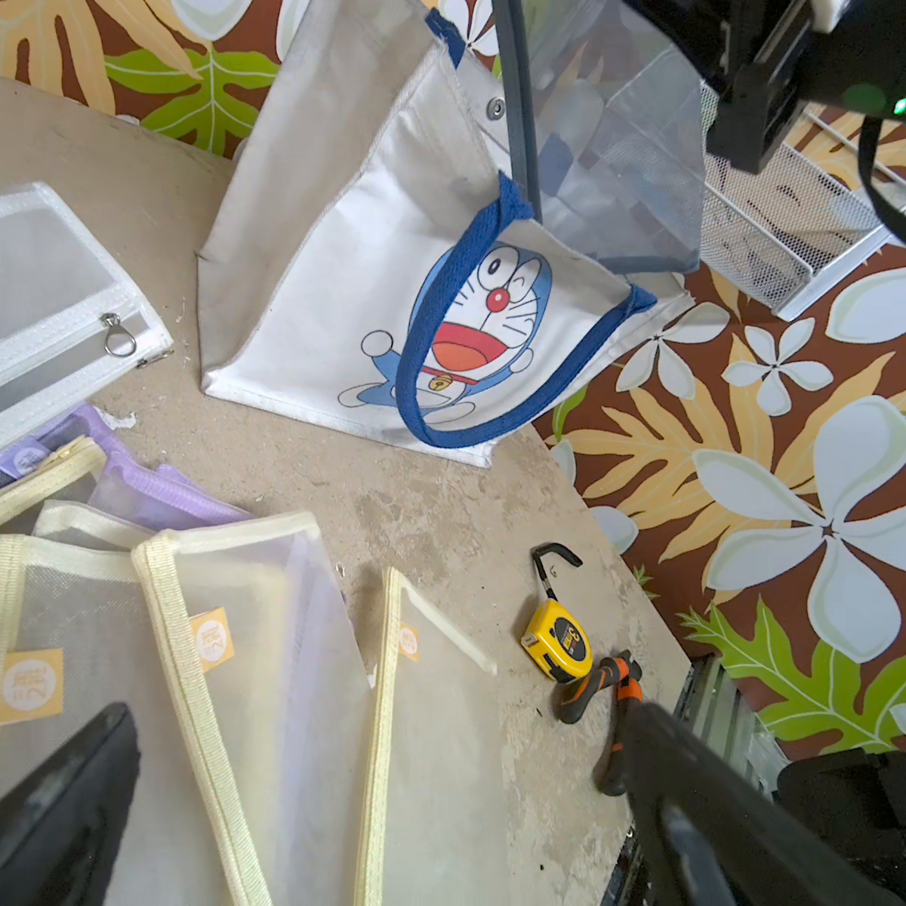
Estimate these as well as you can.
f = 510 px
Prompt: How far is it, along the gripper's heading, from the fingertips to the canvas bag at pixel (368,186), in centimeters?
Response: In the pointing direction, the distance still to close between the jaws and the canvas bag at pixel (368,186) is 24 centimeters.

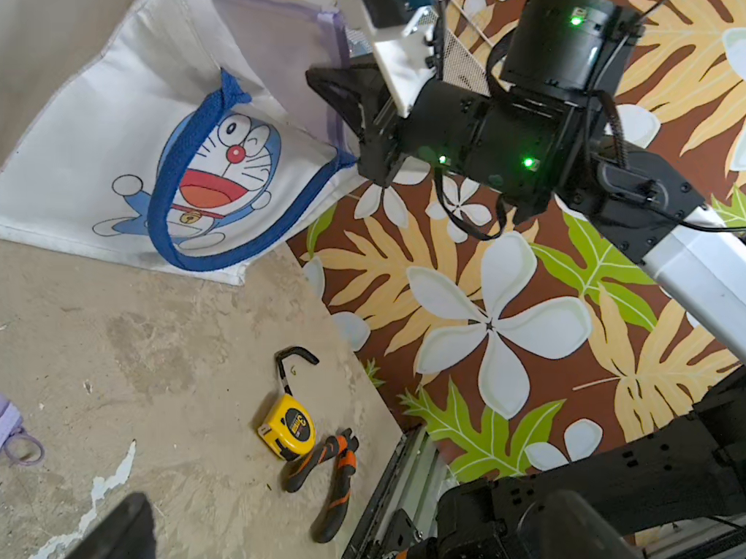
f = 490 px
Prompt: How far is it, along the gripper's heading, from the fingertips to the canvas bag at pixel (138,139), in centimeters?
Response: In the pointing direction, the distance still to close between the jaws and the canvas bag at pixel (138,139) is 30 centimeters.

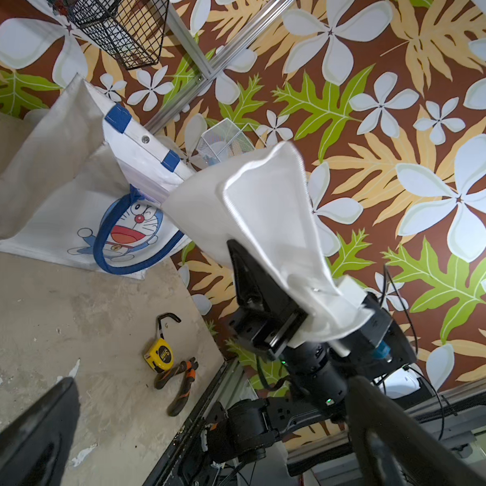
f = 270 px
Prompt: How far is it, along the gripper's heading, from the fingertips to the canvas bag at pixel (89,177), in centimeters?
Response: In the pointing direction, the distance still to close between the jaws and the canvas bag at pixel (89,177) is 31 centimeters.

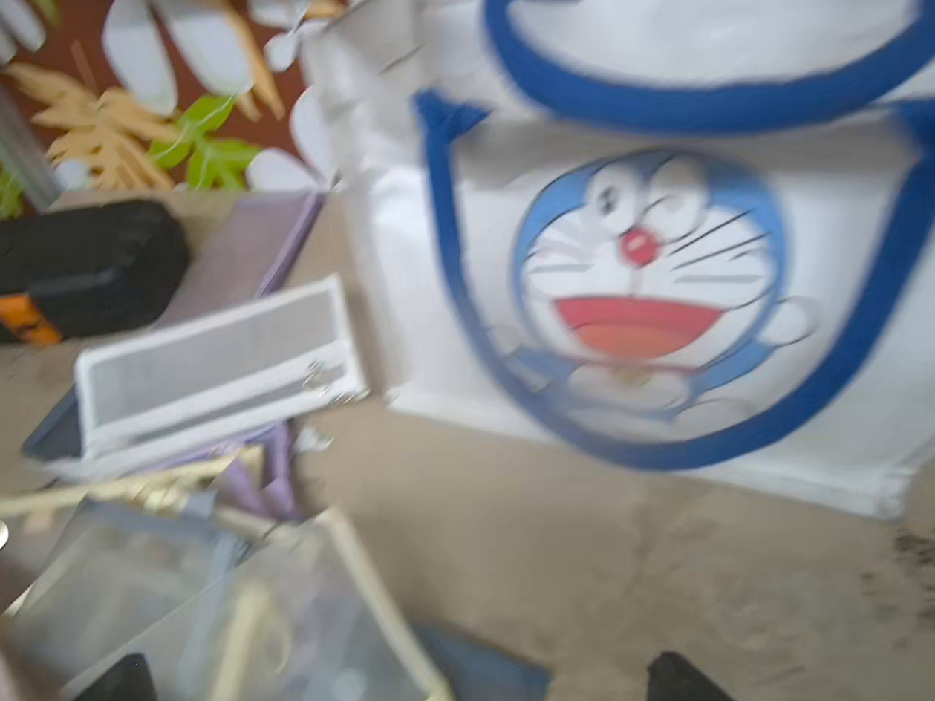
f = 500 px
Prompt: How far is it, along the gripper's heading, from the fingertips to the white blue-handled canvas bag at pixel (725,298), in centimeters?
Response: In the pointing direction, the distance still to close between the jaws and the white blue-handled canvas bag at pixel (725,298) is 15 centimeters.

